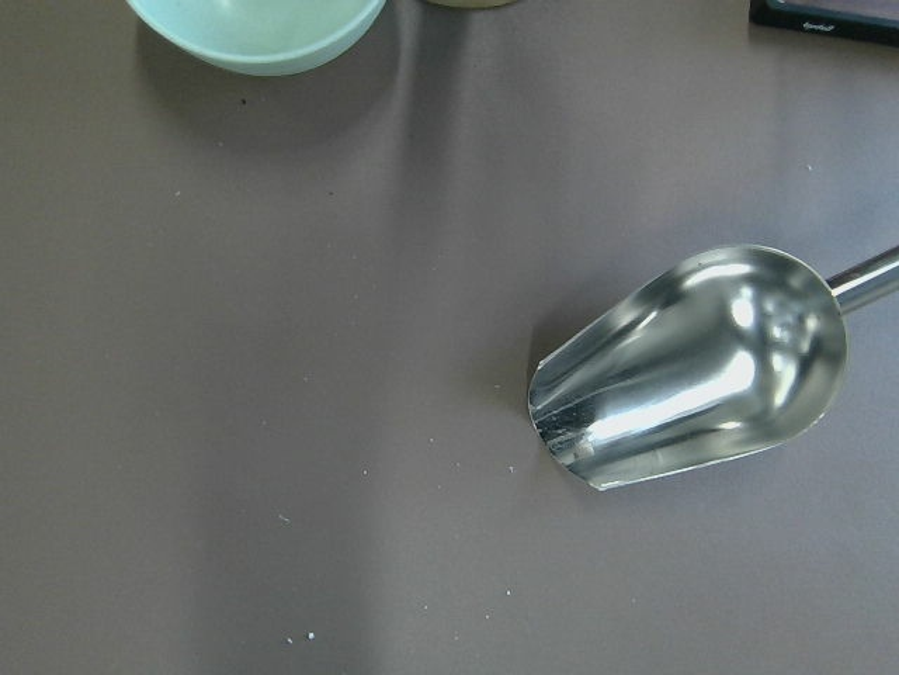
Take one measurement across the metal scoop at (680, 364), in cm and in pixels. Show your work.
Real size: about 15.1 cm
Opposite edges: (527, 403), (844, 324)
Apparent size = sqrt((844 - 527)^2 + (403 - 324)^2) = 327 px
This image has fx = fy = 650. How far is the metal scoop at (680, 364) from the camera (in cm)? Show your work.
Distance = focal length * real size / apparent size = 650 * 15.1 / 327 = 30.0 cm
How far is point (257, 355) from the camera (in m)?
0.332
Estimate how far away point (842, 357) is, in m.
0.302
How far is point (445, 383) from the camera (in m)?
0.335
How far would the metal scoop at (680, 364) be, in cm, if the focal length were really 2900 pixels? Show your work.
Distance = focal length * real size / apparent size = 2900 * 15.1 / 327 = 133.9 cm
